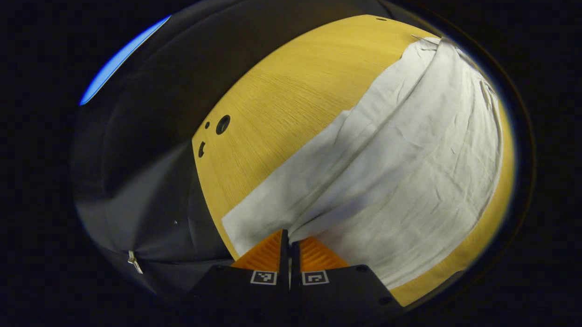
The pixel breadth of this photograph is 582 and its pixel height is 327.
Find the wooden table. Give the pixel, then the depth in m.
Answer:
(291, 88), 0.237 m

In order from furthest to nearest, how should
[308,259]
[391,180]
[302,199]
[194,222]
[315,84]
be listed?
[194,222]
[315,84]
[302,199]
[391,180]
[308,259]

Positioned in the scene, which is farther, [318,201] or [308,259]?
[318,201]

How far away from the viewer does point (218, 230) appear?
226mm

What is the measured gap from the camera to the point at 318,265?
0.08 metres

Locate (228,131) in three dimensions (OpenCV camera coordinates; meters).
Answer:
(-0.137, -0.081, 0.301)

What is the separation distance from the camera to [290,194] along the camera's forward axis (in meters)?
0.17

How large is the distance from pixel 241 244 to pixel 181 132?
41.3 centimetres

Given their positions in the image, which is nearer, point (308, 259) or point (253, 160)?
point (308, 259)

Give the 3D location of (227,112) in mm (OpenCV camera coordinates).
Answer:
(-161, -147, 336)

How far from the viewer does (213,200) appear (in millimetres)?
258

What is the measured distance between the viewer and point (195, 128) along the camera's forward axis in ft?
1.32

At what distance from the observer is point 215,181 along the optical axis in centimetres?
27.0

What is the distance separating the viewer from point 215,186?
0.873ft

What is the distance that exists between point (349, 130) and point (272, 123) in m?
0.13

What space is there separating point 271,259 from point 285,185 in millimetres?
100

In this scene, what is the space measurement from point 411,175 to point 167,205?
2.023 feet

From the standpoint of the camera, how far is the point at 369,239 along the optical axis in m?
0.11
